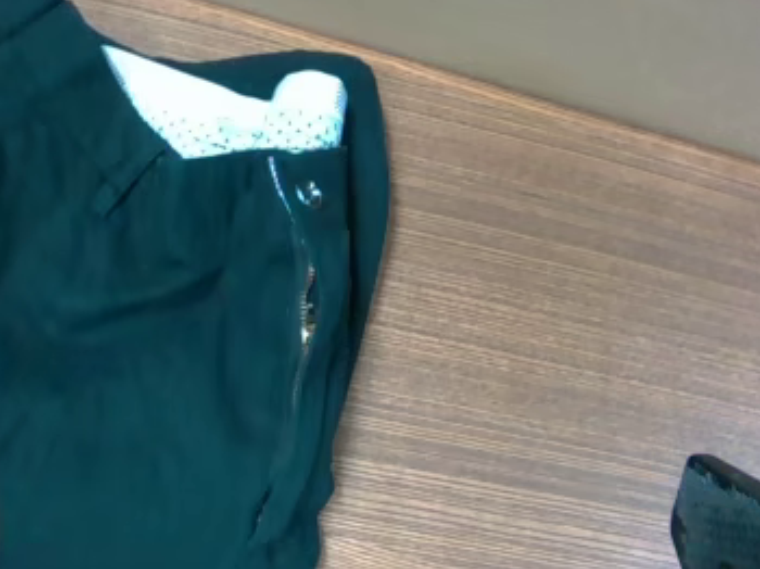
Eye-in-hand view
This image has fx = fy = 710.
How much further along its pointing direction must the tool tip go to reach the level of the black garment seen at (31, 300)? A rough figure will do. About 20cm
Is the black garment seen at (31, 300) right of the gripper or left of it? Left
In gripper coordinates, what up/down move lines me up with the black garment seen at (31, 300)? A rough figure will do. Down by 9cm
